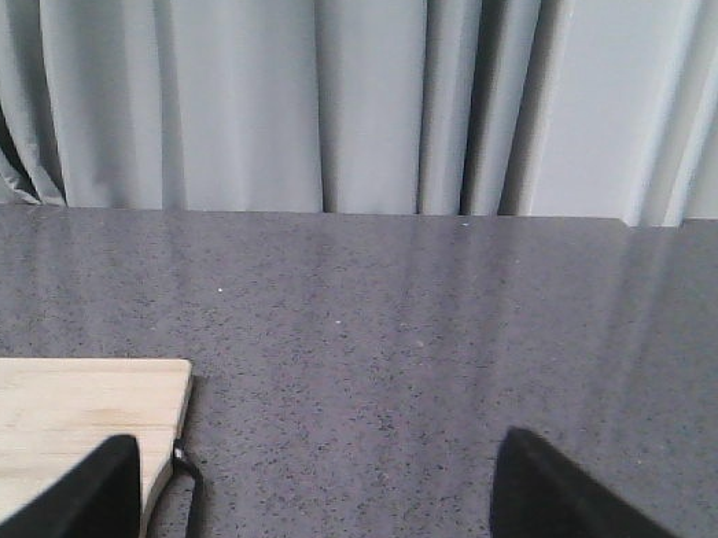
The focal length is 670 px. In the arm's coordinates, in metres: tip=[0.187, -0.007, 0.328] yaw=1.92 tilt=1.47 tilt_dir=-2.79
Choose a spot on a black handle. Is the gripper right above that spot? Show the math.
Black handle: pixel (197, 513)
Spot straight below the gripper: below the image
Offset right in the image ≈ -0.075 m
Offset up in the image ≈ 0.193 m
Image right, in the arm's axes = (cos(yaw), sin(yaw)) = (cos(1.92), sin(1.92)) = (-0.342, 0.940)
Image up, in the arm's axes = (-sin(yaw), cos(yaw)) = (-0.940, -0.342)
Move = offset right × image right + offset up × image up = -0.075 × (-0.342, 0.940) + 0.193 × (-0.940, -0.342) = (-0.156, -0.137) m
Goal = tip + move = (0.187, -0.007) + (-0.156, -0.137) = (0.031, -0.144) m
Length of the move = √((-0.156)² + (-0.137)²) = 0.208 m
Lined up (within 0.02 m)? 0.208 ≥ 0.02, so no
